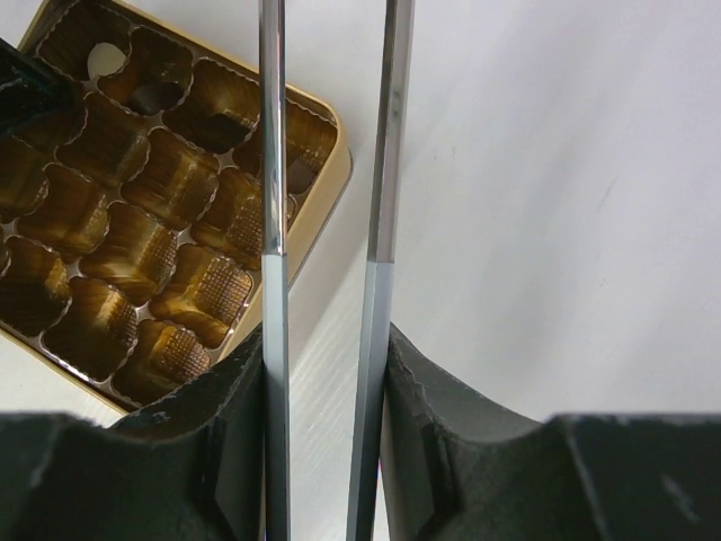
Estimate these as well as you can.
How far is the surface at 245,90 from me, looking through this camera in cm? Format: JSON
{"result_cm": 24.8}
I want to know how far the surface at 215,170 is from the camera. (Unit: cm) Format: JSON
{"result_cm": 25.5}
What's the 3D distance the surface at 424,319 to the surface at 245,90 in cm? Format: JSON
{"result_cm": 15.8}
